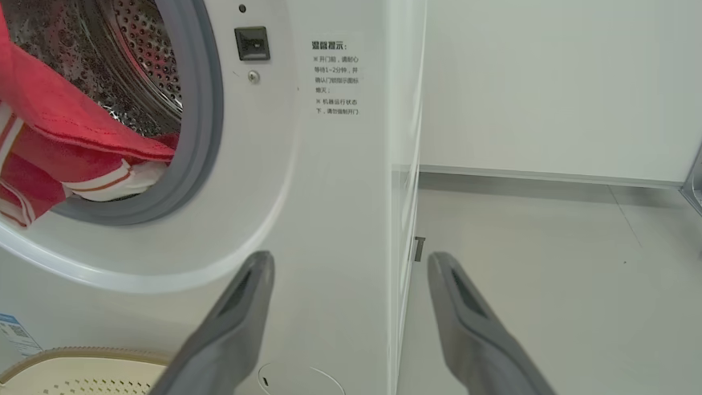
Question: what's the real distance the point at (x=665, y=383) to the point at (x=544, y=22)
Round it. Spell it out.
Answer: Fifty-nine centimetres.

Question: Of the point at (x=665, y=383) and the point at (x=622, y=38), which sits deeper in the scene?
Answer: The point at (x=622, y=38).

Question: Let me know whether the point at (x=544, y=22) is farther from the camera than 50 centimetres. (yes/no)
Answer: Yes.

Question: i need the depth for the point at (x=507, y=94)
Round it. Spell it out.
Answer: Seventy-nine centimetres.

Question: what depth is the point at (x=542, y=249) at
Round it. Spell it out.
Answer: Seventy-five centimetres.

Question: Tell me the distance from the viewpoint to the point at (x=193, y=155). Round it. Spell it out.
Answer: Thirty-one centimetres.

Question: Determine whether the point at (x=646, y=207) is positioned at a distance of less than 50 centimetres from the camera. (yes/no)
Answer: No.

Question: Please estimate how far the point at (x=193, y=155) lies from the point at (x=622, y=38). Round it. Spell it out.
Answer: Seventy-five centimetres.

